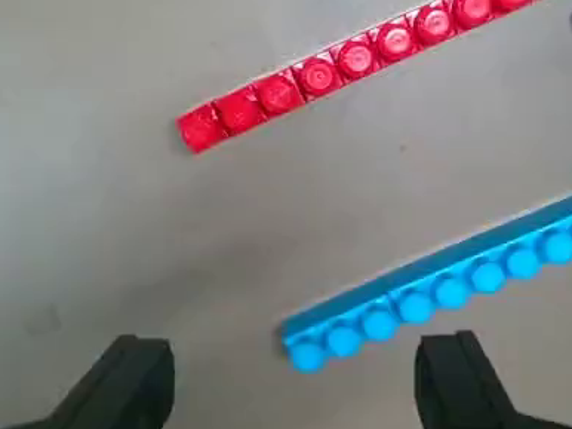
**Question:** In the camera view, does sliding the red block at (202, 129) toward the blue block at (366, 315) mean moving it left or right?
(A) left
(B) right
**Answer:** B

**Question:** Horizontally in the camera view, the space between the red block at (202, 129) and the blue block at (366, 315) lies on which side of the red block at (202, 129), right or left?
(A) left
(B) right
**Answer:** B

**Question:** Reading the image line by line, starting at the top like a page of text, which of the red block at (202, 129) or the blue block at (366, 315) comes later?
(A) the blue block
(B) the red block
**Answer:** A

